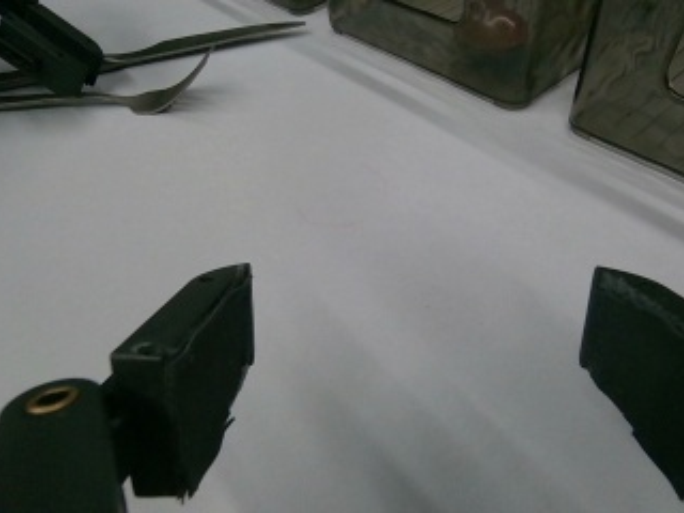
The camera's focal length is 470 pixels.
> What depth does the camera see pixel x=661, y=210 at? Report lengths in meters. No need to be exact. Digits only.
0.16
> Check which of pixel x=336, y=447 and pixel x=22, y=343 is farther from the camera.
pixel x=22, y=343
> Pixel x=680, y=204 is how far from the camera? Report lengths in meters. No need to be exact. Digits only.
0.16
